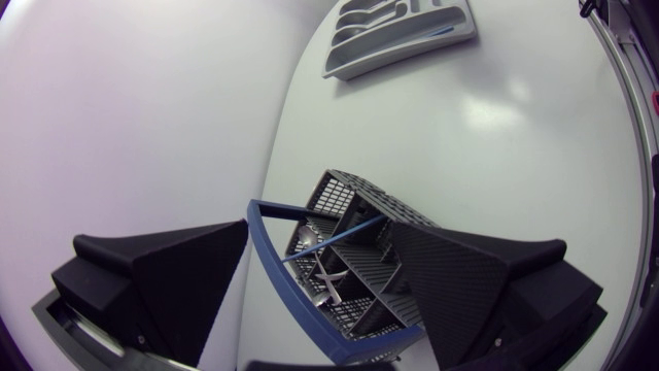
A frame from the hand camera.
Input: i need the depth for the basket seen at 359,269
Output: 23.7 cm
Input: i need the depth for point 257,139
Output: 73.4 cm
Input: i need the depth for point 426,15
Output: 34.5 cm
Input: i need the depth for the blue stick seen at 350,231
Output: 27.9 cm
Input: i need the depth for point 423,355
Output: 22.4 cm
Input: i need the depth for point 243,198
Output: 69.2 cm
